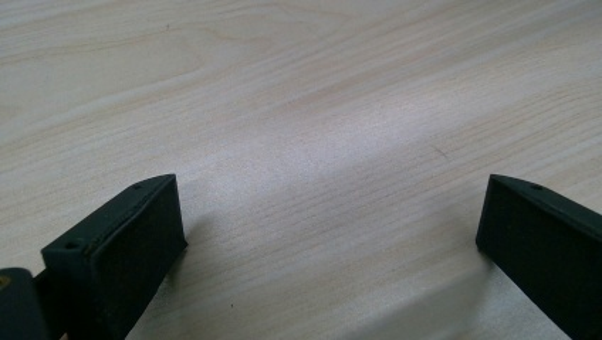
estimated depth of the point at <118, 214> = 7 centimetres
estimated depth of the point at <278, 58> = 19 centimetres
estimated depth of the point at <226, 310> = 12 centimetres
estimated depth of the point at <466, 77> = 18 centimetres
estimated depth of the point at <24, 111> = 17 centimetres
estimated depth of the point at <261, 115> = 17 centimetres
